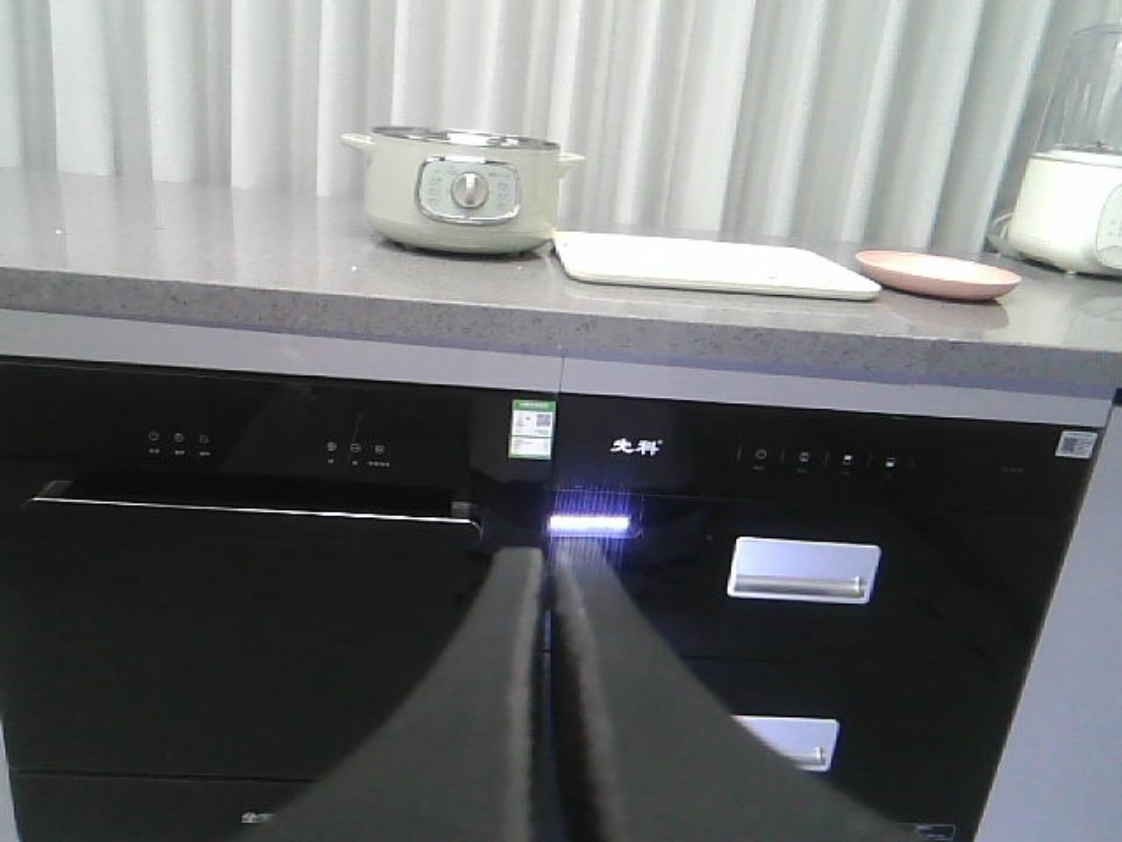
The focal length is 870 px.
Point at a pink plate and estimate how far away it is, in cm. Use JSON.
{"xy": [944, 285], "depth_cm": 102.2}
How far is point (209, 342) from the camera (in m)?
0.83
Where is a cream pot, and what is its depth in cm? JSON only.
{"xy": [446, 188], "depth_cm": 97.0}
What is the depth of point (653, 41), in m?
1.34
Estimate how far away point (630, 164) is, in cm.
140.5
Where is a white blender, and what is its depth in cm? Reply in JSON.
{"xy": [1065, 223], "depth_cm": 129.5}
